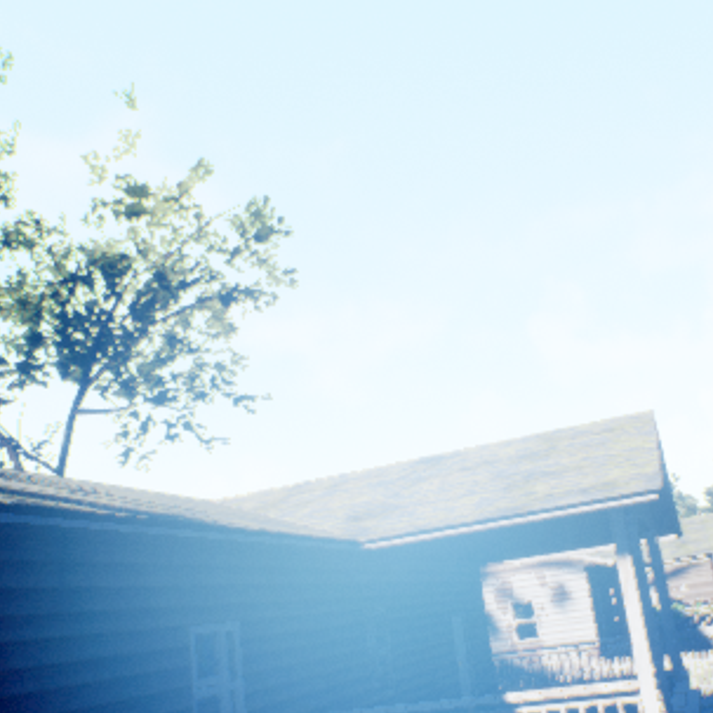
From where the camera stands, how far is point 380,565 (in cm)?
1442

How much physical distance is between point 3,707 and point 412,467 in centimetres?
1033

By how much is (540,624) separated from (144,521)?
23.8 m

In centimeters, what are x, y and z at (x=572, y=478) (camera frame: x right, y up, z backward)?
(332, -192, -1100)

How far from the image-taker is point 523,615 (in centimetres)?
4807

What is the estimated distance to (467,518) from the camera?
10371 mm

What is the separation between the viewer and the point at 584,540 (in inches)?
655

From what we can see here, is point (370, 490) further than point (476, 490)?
Yes

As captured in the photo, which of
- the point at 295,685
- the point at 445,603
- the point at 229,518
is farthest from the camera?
the point at 445,603

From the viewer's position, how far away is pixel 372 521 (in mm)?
11854

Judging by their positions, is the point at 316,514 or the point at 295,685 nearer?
the point at 295,685

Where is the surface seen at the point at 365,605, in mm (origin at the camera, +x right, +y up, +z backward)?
(208, -4645, -13404)

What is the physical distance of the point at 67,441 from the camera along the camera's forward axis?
31.2 meters

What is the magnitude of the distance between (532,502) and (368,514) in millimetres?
3231

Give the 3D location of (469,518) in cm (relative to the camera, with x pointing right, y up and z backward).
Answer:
(163, -236, -1034)

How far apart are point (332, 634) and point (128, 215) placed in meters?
19.9

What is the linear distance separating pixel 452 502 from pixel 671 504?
887cm

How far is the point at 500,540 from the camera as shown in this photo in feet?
45.2

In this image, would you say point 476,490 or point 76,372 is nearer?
point 476,490

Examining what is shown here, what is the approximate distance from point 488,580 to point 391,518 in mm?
18467

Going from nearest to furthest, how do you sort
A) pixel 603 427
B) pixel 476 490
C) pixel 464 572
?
pixel 476 490 → pixel 603 427 → pixel 464 572

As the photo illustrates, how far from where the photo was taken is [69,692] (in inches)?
283

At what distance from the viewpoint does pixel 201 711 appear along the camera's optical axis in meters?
11.8
